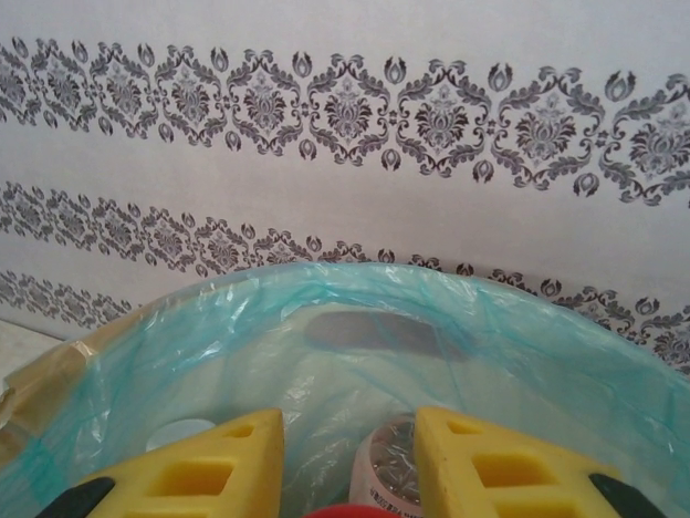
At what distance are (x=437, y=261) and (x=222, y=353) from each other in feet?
0.583

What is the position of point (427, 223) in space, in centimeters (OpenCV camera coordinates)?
(5.8, -2.5, 30.5)

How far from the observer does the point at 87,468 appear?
15.9cm

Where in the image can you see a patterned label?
(383, 466)

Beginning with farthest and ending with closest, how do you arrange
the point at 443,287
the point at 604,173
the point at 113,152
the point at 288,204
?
the point at 113,152 → the point at 288,204 → the point at 604,173 → the point at 443,287

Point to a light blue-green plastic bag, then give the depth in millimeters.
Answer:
(543, 373), 192 millimeters

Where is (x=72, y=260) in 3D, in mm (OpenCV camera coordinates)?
(-302, 2, 477)

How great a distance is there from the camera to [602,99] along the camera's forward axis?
22.9cm

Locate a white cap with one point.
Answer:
(179, 435)

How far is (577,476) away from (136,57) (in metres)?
0.353

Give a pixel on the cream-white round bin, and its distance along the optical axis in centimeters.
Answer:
[361,273], 21.5 centimeters

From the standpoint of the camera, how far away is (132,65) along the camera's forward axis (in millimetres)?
314

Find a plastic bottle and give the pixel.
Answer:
(349, 516)

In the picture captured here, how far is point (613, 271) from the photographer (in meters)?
0.278

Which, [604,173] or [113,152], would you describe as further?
[113,152]

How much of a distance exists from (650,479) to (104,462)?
20.7 centimetres

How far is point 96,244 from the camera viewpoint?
1.464 feet

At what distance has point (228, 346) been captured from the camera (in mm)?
202

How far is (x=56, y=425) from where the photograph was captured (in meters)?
0.150

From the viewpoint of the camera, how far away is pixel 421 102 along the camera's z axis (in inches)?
10.28

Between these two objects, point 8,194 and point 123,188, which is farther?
point 8,194

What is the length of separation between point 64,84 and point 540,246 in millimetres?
379
